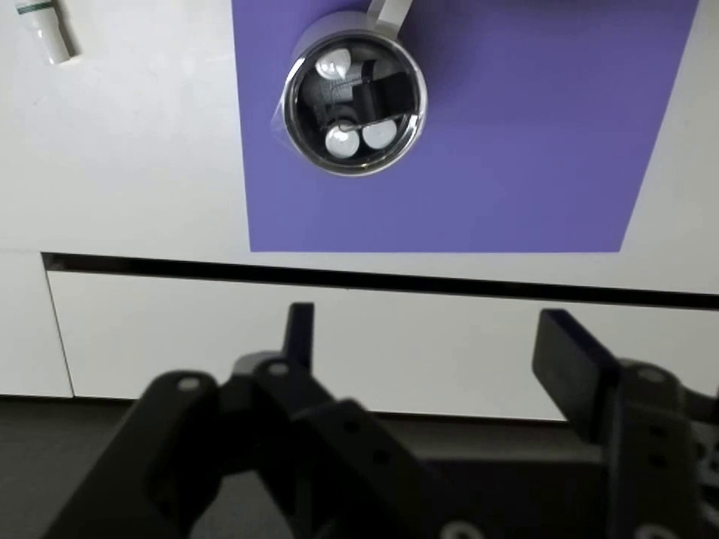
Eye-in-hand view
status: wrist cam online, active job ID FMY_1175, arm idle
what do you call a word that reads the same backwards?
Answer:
It's called a palindrome.
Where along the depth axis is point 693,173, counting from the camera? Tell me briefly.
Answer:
Depth: 18 inches.
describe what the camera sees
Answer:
A mug with a clear lid sits on a purple sheet on a white surface, with a white drawer front below and dark gripper fingers in the foreground.
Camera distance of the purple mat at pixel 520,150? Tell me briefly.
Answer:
Roughly 17 inches.
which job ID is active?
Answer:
FMY_1175
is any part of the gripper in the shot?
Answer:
Yes, its dark fingers show along the bottom.
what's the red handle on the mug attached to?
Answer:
The handle is white, not red.
